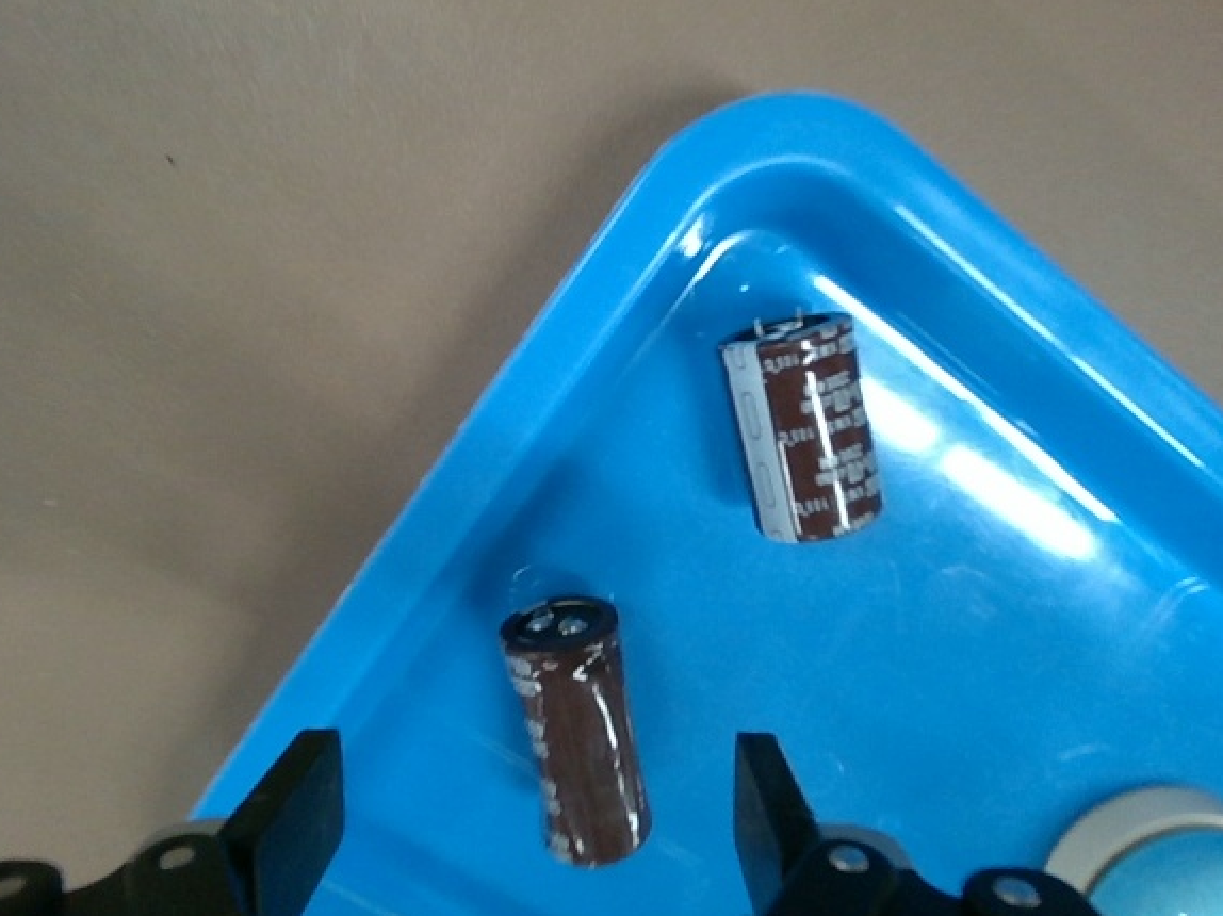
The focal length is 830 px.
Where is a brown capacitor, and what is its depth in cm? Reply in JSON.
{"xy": [561, 644], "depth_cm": 19.1}
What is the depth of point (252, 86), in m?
0.179
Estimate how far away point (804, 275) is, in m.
0.190
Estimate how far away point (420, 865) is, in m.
0.237
